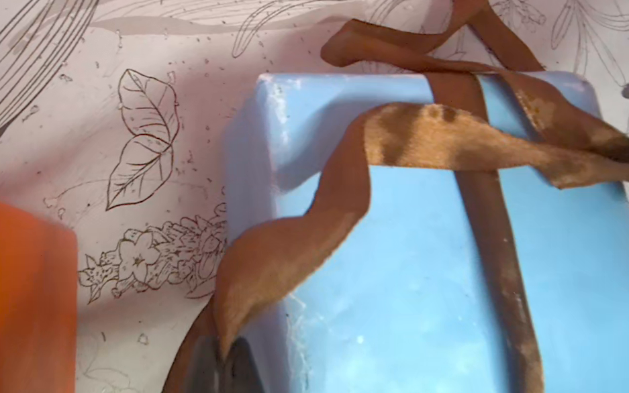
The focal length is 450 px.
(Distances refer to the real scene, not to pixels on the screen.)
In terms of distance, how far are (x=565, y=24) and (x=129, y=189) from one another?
278 mm

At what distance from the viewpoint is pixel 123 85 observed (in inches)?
8.26

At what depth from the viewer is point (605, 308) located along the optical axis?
17.1 centimetres

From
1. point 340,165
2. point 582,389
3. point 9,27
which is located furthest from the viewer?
point 9,27

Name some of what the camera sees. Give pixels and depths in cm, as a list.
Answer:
- brown ribbon (424, 131): 15.2 cm

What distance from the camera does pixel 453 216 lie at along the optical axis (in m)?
0.159

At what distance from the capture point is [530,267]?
16.4 cm

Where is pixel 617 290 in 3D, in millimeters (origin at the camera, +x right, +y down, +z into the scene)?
(94, 25, 174)

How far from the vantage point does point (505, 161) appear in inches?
6.42

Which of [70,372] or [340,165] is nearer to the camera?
[340,165]

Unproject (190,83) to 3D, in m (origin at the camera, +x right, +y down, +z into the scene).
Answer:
(-0.064, -0.055, 0.221)

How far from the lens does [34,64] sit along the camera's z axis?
0.197 metres

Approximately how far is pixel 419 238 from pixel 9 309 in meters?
0.118

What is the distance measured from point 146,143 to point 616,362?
0.190 meters

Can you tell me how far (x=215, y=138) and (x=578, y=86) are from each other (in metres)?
0.152

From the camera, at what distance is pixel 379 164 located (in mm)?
153

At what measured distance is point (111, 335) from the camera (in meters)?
0.195

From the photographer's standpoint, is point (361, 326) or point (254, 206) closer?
point (361, 326)
